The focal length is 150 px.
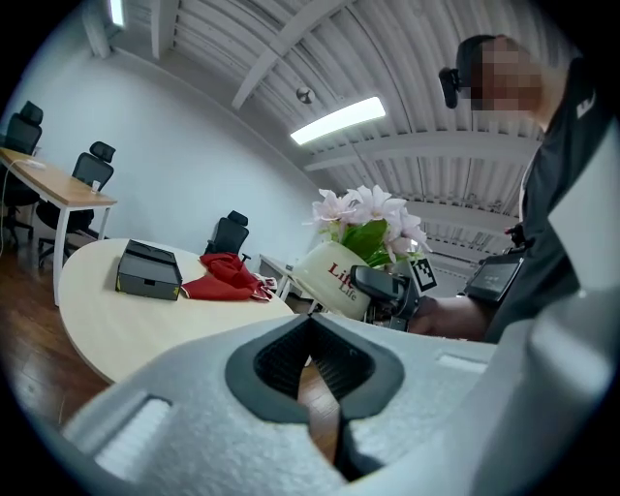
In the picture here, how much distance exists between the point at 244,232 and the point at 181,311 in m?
2.17

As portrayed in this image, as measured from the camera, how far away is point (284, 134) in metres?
2.32

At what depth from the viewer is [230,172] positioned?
2021mm

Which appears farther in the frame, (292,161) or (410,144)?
(292,161)

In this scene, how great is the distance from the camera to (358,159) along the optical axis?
6.566 feet

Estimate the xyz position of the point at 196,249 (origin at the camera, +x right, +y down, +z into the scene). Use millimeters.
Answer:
(-1769, 42, 1955)

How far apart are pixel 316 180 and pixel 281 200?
0.97 metres

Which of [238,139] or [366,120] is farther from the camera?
[238,139]

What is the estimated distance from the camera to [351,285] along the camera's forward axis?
0.18 meters

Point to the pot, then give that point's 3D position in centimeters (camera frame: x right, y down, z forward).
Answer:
[333,276], at (3.0, 3.7, 18.0)

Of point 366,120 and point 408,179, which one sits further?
point 408,179

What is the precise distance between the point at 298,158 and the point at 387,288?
3107mm

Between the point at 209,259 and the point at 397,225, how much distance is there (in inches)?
37.12

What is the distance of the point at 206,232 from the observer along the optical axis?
2.02m

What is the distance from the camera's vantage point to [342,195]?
147.74 inches

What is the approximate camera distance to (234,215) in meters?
2.21

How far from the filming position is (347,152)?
2.09m

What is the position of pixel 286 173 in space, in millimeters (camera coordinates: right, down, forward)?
(-456, -1426, 2669)
